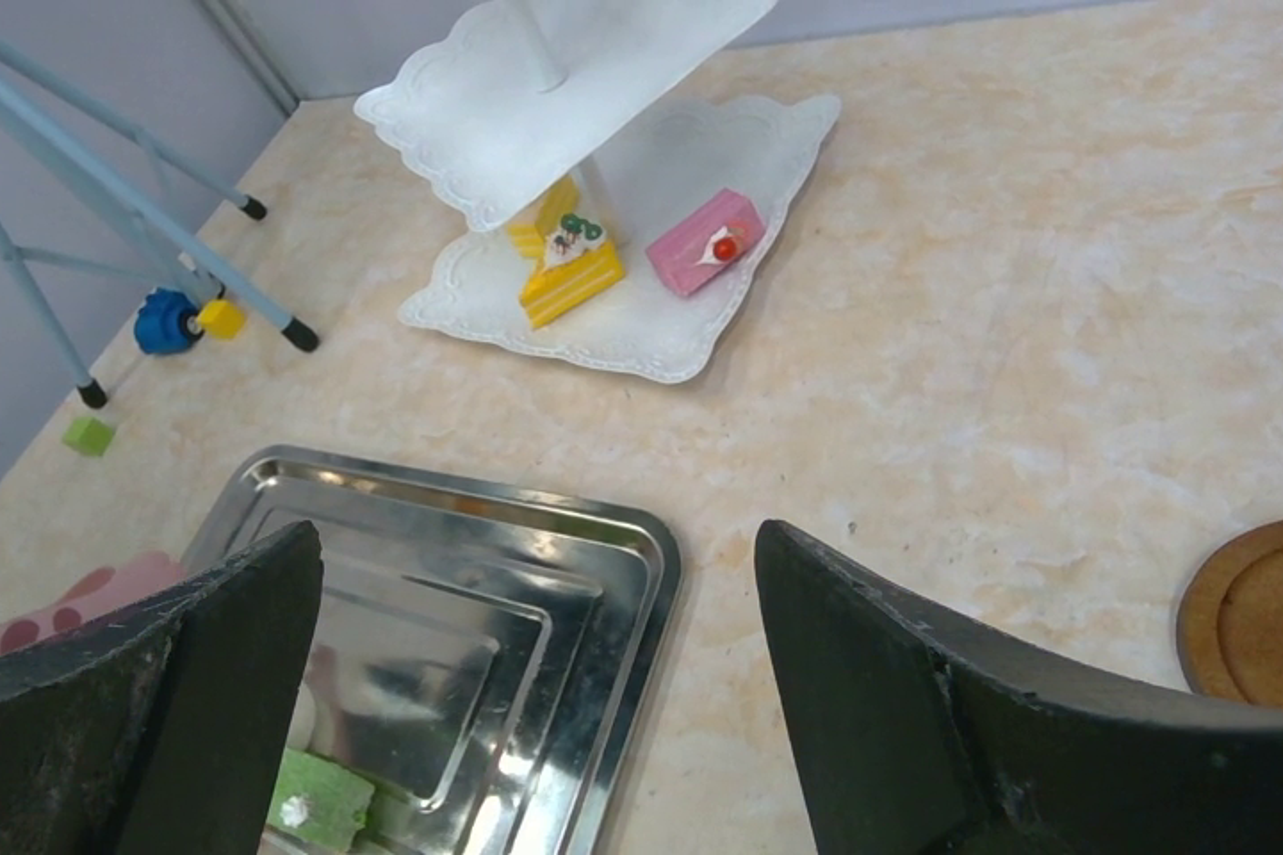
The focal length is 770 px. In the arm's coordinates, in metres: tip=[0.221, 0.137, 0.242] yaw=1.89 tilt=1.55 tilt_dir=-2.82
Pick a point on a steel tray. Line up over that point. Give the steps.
Steel tray: at (503, 586)
Going straight down, the gripper lands at: (762, 807)
Gap right in the image ≈ -0.120 m
Gap up in the image ≈ 0.123 m
Image right, in the arm's axes = (cos(yaw), sin(yaw)) = (cos(1.89), sin(1.89)) = (-0.314, 0.949)
Image up, in the arm's axes = (-sin(yaw), cos(yaw)) = (-0.949, -0.314)
Move = gap right · image right + gap up · image up = -0.120 · (-0.314, 0.949) + 0.123 · (-0.949, -0.314) = (-0.079, -0.153) m
Target = tip + move = (0.221, 0.137) + (-0.079, -0.153) = (0.142, -0.016) m
Length of the move = √((-0.079)² + (-0.153)²) = 0.172 m
Already lined up (within 0.02 m)? 0.172 ≥ 0.02, so no
